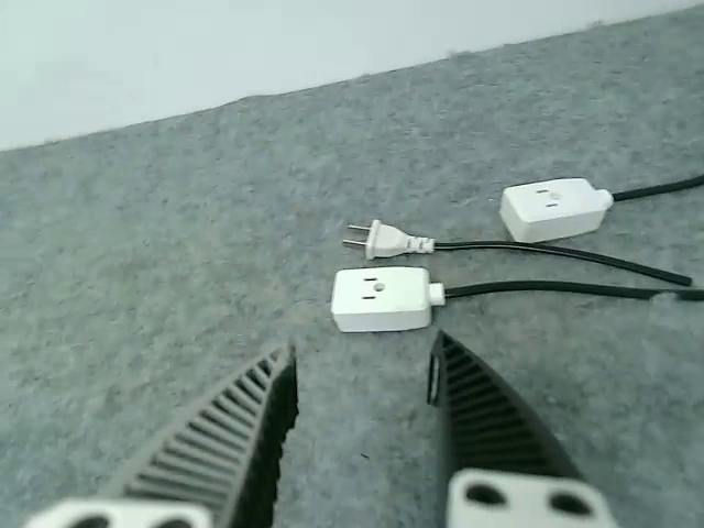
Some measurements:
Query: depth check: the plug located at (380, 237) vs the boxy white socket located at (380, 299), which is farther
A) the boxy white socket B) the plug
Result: B
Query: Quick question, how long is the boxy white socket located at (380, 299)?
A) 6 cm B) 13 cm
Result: A
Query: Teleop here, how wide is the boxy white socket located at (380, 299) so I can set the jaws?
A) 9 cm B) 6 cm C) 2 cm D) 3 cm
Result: D
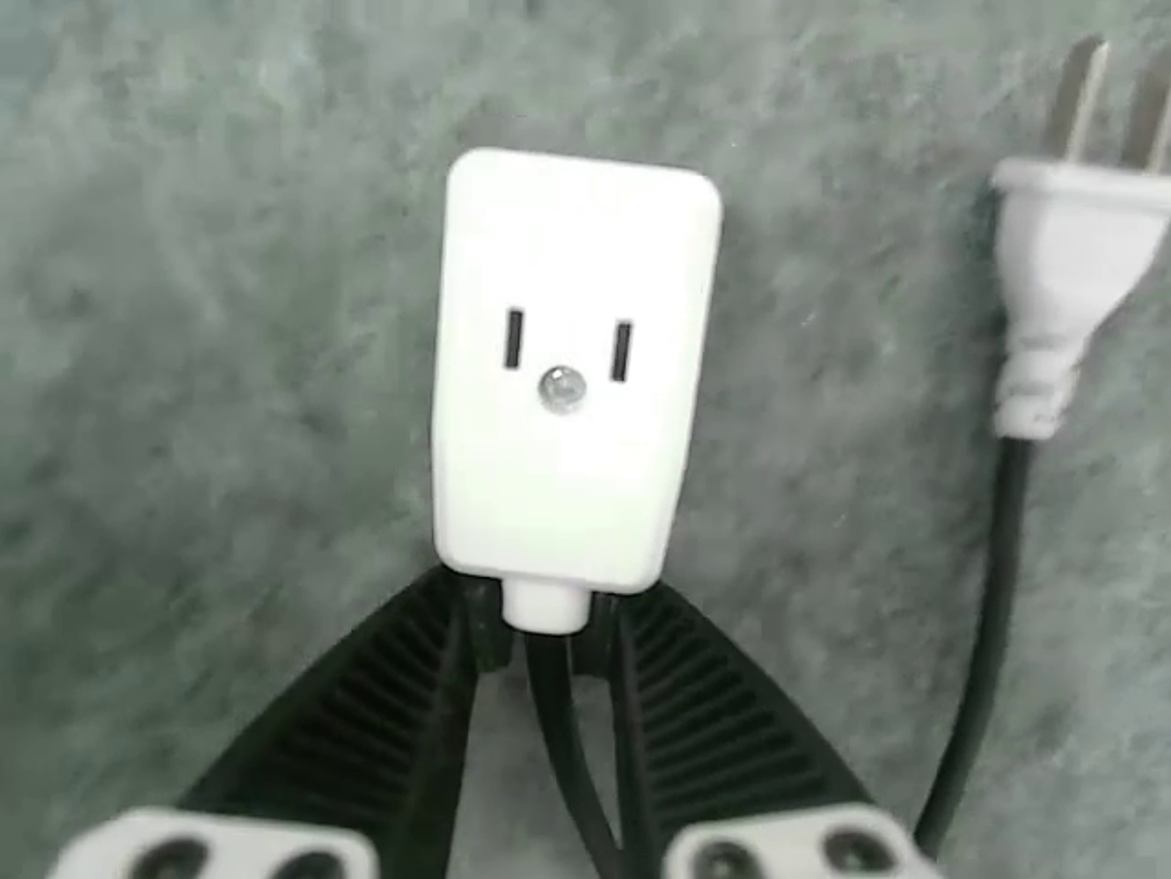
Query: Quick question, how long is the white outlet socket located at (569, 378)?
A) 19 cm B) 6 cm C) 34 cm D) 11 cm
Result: B
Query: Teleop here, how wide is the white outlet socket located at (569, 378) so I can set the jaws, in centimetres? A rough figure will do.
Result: 3 cm
